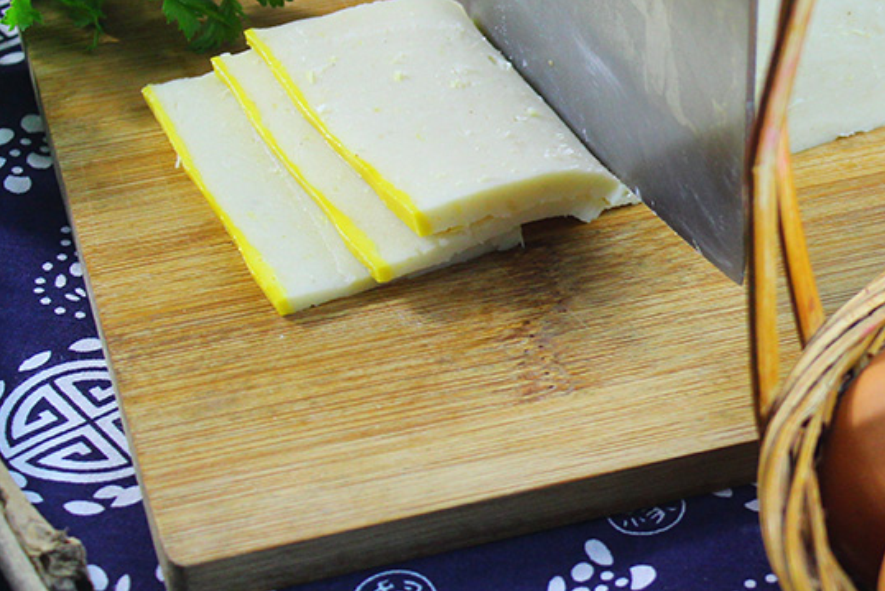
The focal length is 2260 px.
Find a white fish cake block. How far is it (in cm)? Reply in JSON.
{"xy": [435, 114], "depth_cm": 52.2}
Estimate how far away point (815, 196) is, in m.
0.529
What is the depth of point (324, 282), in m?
0.495
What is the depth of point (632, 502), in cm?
46.7
